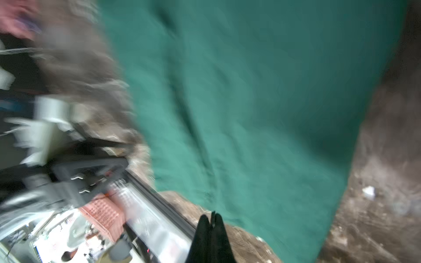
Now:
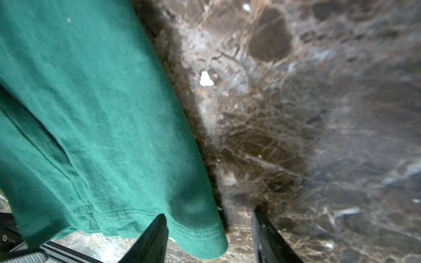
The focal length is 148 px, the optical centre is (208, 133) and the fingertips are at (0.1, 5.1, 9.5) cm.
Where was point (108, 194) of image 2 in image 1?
[231, 198]
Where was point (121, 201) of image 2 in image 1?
[237, 205]
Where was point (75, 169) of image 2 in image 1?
[215, 175]
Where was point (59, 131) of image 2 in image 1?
[218, 154]
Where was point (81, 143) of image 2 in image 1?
[230, 168]
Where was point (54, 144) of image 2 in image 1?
[206, 157]
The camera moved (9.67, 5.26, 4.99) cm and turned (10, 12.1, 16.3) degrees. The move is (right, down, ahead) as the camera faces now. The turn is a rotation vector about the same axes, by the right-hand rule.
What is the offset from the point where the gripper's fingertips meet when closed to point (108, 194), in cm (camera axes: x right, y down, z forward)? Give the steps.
In image 1: (231, 198)
Lens distortion: small
Without the rotation = (231, 198) rotated by (-10, -12.1, -16.3) degrees = (223, 224)
Shift in x = 223 - 108 = 115 px
Pixels from centre = 223 - 208 = 15 px
Depth = (focal length * move right - pixels from centre * move ahead) / shift = (148 * 9.67 - 15 * 4.99) / 115 = (1431.16 - 74.85) / 115 = 1356.31 / 115 = 11.8 cm
Right of the camera ~ -8.0 cm
Down from the camera ~ 4.5 cm
From the fingertips = (right, down, depth) - fingertips = (-8.0, 4.5, 11.8) - (0.1, 5.1, 9.5) = (-8.1, -0.6, 2.3) cm
Between the fingers? no
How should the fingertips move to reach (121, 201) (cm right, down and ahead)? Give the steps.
In image 1: (237, 205)
Lens distortion: small
Without the rotation = (237, 205) rotated by (-10, -12.1, -16.3) degrees = (231, 229)
Shift in x = 231 - 121 = 110 px
Pixels from centre = 231 - 208 = 23 px
Depth = (focal length * move right - pixels from centre * move ahead) / shift = (148 * 9.67 - 23 * 4.99) / 110 = (1431.16 - 114.77) / 110 = 1316.39 / 110 = 12.0 cm
Right of the camera ~ -7.1 cm
Down from the camera ~ 5.1 cm
From the fingertips = (right, down, depth) - fingertips = (-7.1, 5.1, 12.0) - (0.1, 5.1, 9.5) = (-7.2, 0.0, 2.5) cm
Between the fingers? no
